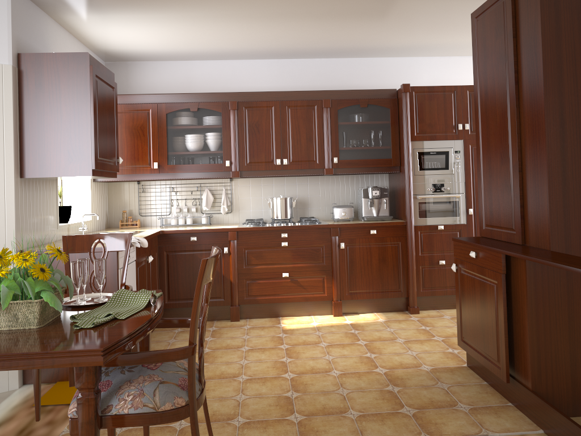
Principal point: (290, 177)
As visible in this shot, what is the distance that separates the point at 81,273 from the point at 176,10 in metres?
2.41

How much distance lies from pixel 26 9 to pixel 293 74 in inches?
98.3

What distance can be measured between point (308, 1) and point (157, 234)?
221 cm

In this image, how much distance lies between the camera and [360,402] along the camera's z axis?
264 cm

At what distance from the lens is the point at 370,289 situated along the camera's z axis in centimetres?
447

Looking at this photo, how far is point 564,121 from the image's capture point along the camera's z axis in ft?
7.97

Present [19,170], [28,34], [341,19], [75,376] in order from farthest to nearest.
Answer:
[341,19], [28,34], [19,170], [75,376]

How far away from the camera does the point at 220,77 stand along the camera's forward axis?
5.01 metres

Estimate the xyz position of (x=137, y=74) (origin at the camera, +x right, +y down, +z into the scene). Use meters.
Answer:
(-1.51, -1.03, 4.96)

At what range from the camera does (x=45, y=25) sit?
3561 millimetres

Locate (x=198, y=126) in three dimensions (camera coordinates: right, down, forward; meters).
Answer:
(-0.83, -0.46, 4.53)

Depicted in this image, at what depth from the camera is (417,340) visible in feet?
12.0

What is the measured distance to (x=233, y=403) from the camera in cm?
268

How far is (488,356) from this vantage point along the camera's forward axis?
2.70 metres

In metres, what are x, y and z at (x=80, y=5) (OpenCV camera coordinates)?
(-1.45, -1.19, 3.46)

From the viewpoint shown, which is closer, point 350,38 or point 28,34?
point 28,34

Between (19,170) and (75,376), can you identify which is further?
(19,170)

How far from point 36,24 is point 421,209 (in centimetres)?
339

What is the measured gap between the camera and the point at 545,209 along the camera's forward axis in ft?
8.01

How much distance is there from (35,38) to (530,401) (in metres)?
3.64

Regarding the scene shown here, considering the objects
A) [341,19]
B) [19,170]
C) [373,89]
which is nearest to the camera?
[19,170]

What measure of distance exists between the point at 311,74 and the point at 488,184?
99.6 inches

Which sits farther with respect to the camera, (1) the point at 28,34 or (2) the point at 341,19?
(2) the point at 341,19
